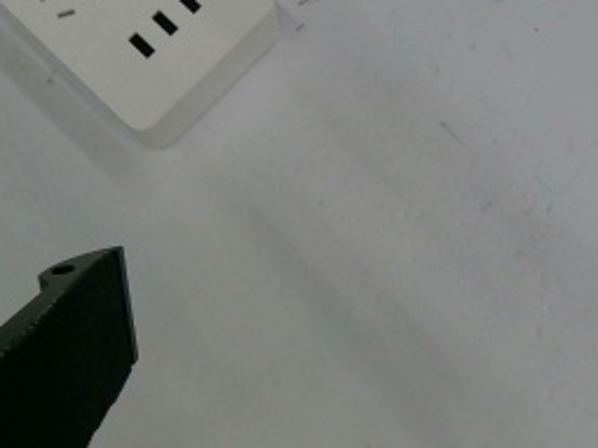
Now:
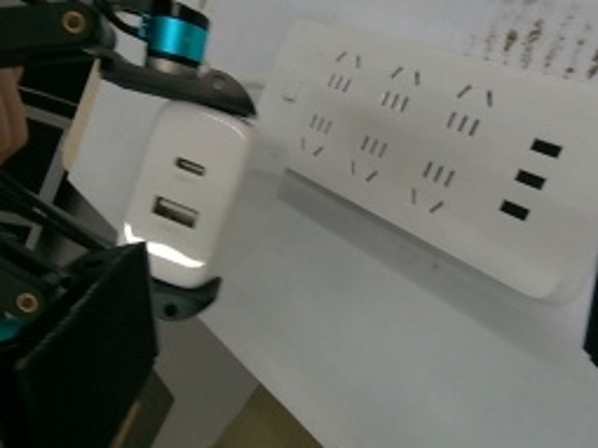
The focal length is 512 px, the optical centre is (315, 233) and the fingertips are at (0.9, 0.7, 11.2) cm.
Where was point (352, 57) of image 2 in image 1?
out of view
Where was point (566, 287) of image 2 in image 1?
[166, 130]
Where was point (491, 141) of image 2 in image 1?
out of view
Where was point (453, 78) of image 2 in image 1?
out of view
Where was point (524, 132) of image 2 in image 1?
out of view
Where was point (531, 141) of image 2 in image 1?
out of view
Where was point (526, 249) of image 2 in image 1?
[142, 84]
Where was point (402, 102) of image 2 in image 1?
out of view
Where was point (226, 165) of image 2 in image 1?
out of view
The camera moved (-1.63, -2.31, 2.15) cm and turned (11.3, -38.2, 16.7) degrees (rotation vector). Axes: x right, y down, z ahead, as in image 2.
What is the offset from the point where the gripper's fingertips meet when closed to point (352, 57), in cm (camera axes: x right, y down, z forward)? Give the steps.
Same point in image 1: out of view, so can't triangulate
Depth by eye ≈ 28.5 cm
Right of the camera = (x - centre x) * depth / focal length = (352 - 315) * 28.5 / 512 = 2.1 cm
Down from the camera = (y - centre y) * depth / focal length = (57 - 233) * 28.5 / 512 = -9.8 cm
From the fingertips = (right, down, depth) - fingertips = (2.1, -9.8, 28.5) - (0.9, 0.7, 11.2) = (1.2, -10.5, 17.3) cm
Would closing now pinch that exact spot? no
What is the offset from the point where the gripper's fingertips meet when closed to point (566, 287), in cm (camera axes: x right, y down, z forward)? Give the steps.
Same point in image 1: (166, 130)
Lens distortion: small
With the camera's turn undone = (166, 130) rotated by (-11.3, 38.2, -16.7) degrees = (508, 229)
Shift in x = 508 - 566 = -58 px
Pixels from centre = 508 - 315 = 193 px
Depth = (focal length * move right - pixels from centre * move ahead) / shift = (512 * (-1.63) - 193 * 2.15) / (-58) = (-834.56 - 414.95) / (-58) = -1249.51 / (-58) = 21.5 cm
Right of the camera = (x - centre x) * depth / focal length = (566 - 315) * 21.5 / 512 = 10.5 cm
Down from the camera = (y - centre y) * depth / focal length = (287 - 233) * 21.5 / 512 = 2.3 cm
From the fingertips = (right, down, depth) - fingertips = (10.5, 2.3, 21.5) - (0.9, 0.7, 11.2) = (9.6, 1.6, 10.3) cm
Would closing now pinch that exact spot? no
